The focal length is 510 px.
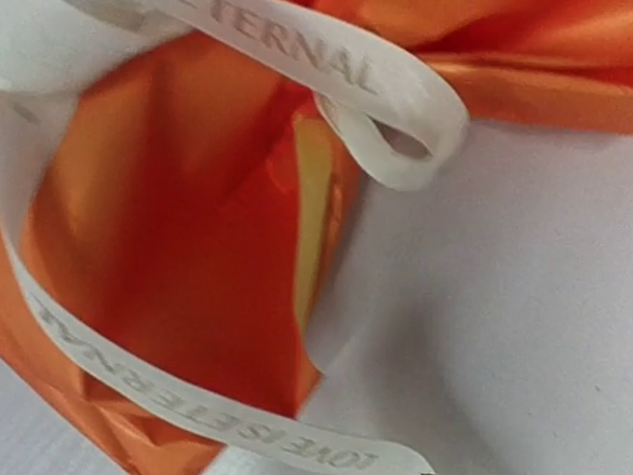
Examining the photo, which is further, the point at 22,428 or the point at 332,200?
the point at 22,428

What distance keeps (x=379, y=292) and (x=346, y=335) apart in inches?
0.78

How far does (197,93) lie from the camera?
0.134 m

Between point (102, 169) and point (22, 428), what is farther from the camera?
point (22, 428)

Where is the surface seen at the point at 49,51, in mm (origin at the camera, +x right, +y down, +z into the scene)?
(-60, -43, 99)

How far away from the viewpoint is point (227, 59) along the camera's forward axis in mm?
133

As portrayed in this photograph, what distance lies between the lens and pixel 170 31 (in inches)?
4.74

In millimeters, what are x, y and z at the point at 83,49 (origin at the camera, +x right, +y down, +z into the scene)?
(-53, -44, 103)

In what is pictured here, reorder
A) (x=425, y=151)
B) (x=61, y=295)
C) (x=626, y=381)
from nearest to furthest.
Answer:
(x=61, y=295) < (x=425, y=151) < (x=626, y=381)

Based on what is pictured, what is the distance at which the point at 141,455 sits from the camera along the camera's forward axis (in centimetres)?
14.7

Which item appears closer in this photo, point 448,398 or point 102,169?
point 102,169

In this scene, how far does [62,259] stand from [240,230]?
0.057m

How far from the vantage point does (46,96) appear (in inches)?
4.26

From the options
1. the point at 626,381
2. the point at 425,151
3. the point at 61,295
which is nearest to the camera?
the point at 61,295

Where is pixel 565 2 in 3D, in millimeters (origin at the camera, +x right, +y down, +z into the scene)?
(76, -71, 131)

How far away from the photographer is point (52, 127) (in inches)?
4.44

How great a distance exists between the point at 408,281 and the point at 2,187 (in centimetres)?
14.0

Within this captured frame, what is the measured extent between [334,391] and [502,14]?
5.42 inches

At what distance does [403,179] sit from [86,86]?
0.283 feet

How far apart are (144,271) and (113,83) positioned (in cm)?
5.2

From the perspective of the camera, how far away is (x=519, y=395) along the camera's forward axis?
17.6cm

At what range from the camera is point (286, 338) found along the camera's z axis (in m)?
0.136

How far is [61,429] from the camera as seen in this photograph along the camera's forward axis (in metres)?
0.179
